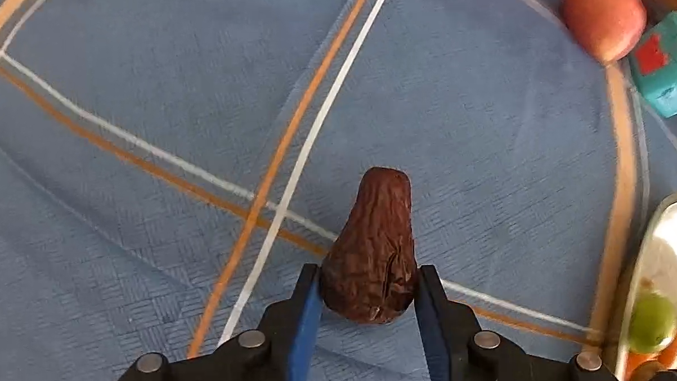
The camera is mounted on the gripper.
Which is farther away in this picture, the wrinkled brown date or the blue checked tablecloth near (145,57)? That would be the blue checked tablecloth.
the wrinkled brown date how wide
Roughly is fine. I'd put it at 0.03 meters.
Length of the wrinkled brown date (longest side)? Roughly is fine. It's 0.06 meters long.
